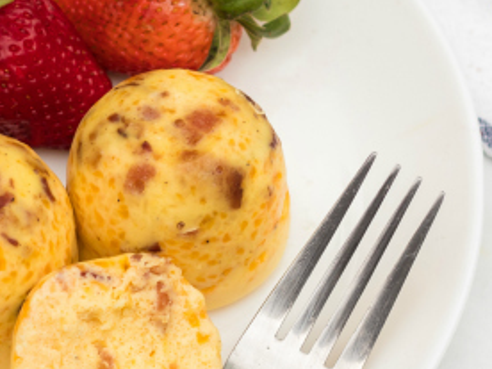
Judging by the image, how wide do you think the fork tines is in inches?

1.0 inches

What is the length of the fork tines at its widest or tallest, whichever is longer in inches?

1.9 inches

Give me the depth of the fork tines. Give it in inches.

15.3 inches

